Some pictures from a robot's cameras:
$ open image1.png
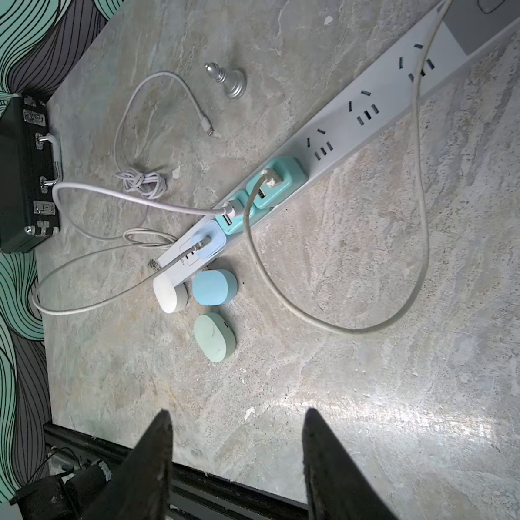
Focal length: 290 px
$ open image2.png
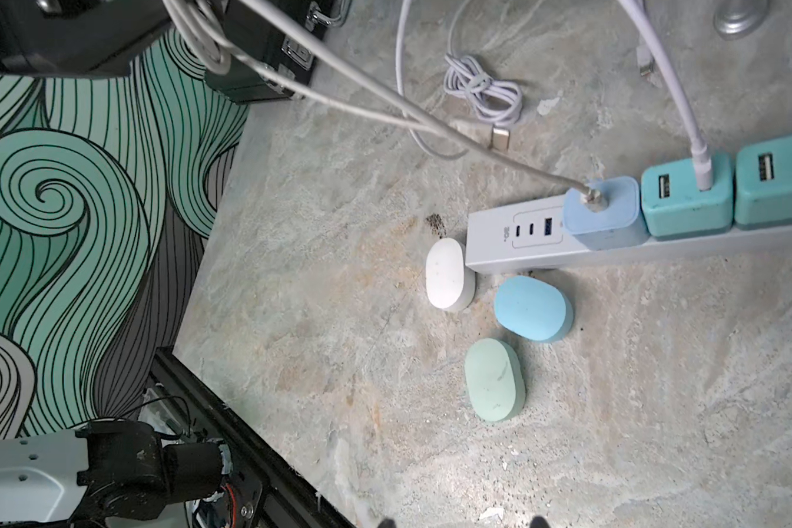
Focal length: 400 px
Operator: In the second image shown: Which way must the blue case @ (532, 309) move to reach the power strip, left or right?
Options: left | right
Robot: right
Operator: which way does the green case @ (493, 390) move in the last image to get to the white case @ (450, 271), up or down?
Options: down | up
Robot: up
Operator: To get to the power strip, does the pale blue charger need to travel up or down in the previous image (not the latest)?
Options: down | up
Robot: up
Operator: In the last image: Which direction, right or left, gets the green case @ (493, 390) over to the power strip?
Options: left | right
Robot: right
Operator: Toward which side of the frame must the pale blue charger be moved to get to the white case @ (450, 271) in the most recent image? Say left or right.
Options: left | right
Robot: left
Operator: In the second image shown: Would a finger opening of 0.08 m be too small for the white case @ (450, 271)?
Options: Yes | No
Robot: No
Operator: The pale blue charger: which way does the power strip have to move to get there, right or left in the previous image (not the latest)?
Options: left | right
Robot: left
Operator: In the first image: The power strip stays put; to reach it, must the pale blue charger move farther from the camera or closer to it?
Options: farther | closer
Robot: closer
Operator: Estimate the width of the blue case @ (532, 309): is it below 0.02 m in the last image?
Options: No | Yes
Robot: No
